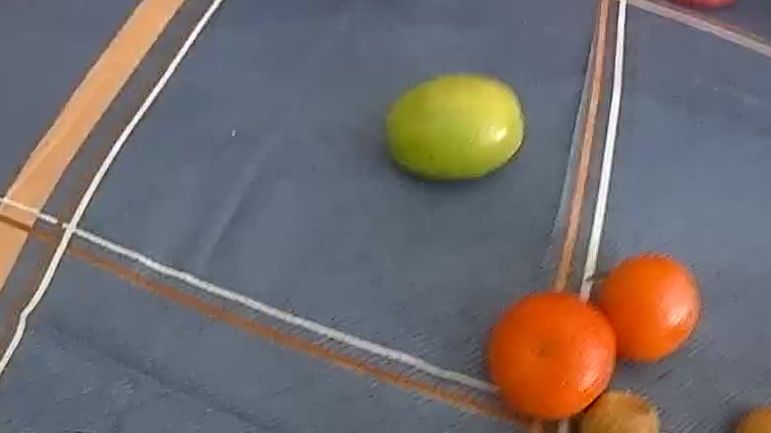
- With y measured downward from the top of the image, whose center has the lower y number, the green fruit at (456, 125) or the tangerine at (550, 348)? Format: JSON
- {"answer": "the green fruit"}
- Scanning the photo from top to bottom, which of the tangerine at (550, 348) or the green fruit at (456, 125) would you reach first? Format: JSON
- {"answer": "the green fruit"}
